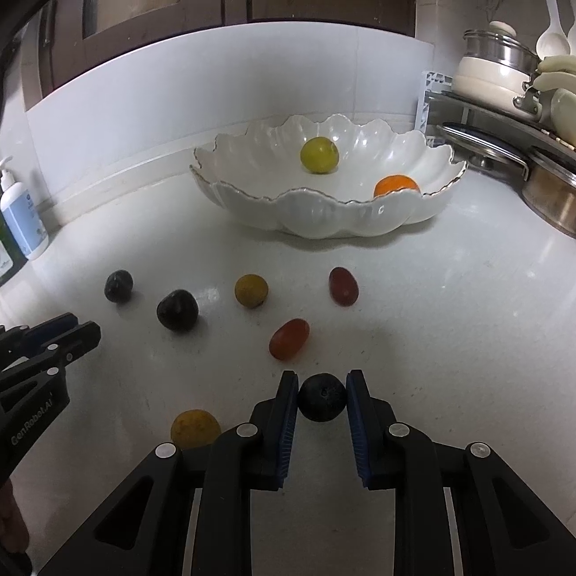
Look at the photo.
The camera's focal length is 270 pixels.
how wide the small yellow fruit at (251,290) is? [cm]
2.3 cm.
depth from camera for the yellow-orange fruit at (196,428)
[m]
0.109 m.
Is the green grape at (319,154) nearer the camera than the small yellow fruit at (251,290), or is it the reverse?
The small yellow fruit.
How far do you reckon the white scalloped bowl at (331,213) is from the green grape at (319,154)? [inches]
6.8 in.
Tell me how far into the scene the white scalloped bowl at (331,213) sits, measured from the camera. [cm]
16.9 cm.
